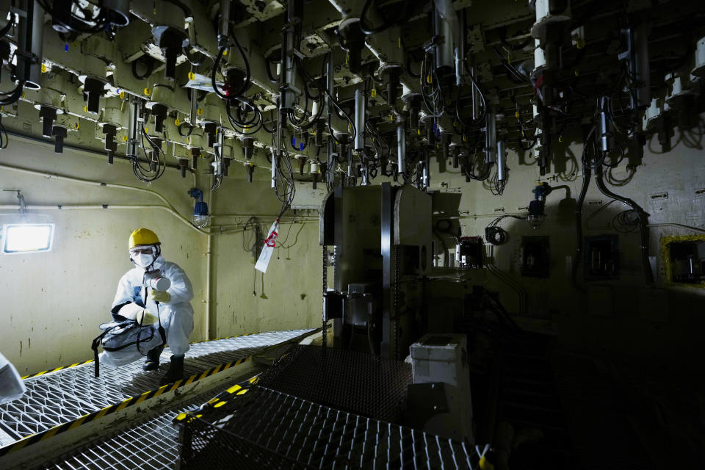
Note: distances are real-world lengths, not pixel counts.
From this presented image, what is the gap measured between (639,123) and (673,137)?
381mm

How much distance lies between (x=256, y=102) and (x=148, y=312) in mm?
2362

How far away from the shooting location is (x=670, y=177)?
3756 millimetres

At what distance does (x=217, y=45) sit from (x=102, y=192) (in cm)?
353

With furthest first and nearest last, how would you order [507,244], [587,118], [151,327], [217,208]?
[217,208]
[507,244]
[587,118]
[151,327]

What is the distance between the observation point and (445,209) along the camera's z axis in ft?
13.3

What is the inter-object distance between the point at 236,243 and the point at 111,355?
3.25 meters

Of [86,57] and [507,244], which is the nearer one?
[86,57]

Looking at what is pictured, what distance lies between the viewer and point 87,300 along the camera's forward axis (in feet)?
14.1

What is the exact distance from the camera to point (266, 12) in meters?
2.15

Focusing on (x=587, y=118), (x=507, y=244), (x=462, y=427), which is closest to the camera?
(x=462, y=427)

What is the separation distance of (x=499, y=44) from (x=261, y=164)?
3.75 meters

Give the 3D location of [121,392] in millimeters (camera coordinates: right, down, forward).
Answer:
(-1817, 1239, 2467)

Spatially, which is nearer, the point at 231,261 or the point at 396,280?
the point at 396,280

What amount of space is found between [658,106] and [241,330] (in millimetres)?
6730

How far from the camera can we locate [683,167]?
366 cm

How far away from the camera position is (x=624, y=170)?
4.09 m

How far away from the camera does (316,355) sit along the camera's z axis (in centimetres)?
218

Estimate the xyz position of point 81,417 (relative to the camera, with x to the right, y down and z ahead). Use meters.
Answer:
(-1.62, 1.09, 1.88)

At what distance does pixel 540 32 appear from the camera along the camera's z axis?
1622 millimetres

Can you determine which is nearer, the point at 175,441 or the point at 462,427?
the point at 462,427

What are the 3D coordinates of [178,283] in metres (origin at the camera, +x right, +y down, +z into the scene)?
(-1.73, 0.49, 3.12)

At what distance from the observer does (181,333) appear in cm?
296
